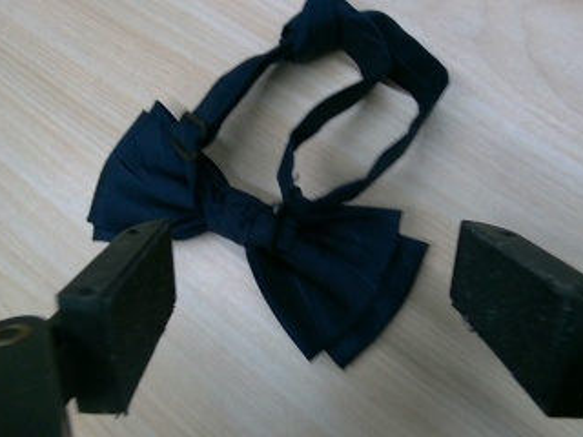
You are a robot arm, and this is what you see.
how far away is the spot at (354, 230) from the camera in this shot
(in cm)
12.8 cm.
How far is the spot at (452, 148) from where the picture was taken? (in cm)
13.0 cm.
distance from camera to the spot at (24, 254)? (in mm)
161 mm.
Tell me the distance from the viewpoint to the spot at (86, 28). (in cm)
16.2 cm.
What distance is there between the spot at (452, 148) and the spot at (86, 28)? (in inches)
6.0 in.
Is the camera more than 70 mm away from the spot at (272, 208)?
Yes.
